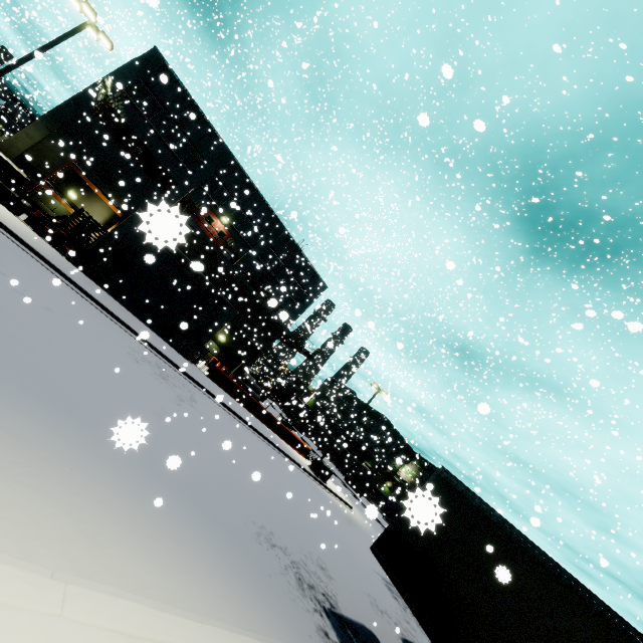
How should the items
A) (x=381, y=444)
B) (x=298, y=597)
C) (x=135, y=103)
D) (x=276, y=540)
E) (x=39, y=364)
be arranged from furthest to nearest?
(x=381, y=444) > (x=135, y=103) > (x=276, y=540) > (x=298, y=597) > (x=39, y=364)

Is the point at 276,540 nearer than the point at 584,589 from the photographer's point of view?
No

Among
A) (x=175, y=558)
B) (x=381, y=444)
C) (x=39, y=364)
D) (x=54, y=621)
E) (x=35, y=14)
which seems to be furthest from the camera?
(x=381, y=444)

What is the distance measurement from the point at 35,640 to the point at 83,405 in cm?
522

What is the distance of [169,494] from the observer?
263 inches

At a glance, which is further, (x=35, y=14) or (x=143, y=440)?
(x=35, y=14)

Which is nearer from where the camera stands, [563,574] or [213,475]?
[563,574]

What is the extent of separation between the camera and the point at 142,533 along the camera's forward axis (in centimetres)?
508

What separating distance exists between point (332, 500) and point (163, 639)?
22733 millimetres

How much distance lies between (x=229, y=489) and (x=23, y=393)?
5.98 meters

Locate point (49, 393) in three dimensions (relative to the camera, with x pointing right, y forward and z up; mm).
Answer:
(-5323, 6297, -1407)

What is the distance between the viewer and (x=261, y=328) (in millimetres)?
33875

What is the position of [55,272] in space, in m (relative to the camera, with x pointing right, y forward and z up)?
(-11.90, 14.40, 2.18)

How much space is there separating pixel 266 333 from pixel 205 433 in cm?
2213

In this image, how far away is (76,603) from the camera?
308cm

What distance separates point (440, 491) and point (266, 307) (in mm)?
24150

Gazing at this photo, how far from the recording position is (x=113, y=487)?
545cm

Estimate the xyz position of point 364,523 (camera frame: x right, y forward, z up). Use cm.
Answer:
(364, 2739, -1725)

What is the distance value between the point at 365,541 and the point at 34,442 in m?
21.4

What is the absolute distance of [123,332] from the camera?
51.2ft

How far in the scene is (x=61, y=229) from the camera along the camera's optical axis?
1769 centimetres

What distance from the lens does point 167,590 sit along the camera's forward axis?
4543 millimetres

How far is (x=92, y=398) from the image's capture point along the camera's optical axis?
754cm
